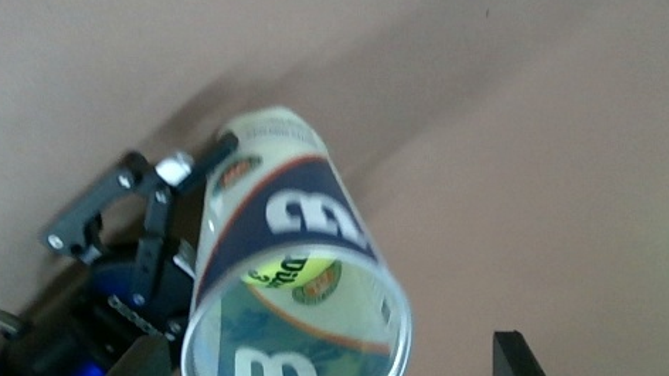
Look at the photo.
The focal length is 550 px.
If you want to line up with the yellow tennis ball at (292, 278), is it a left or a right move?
Left, judging by the image.
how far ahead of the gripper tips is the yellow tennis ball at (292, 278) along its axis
The yellow tennis ball at (292, 278): 6.5 cm.
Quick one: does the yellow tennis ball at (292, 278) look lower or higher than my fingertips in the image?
The yellow tennis ball at (292, 278) is higher in the image.
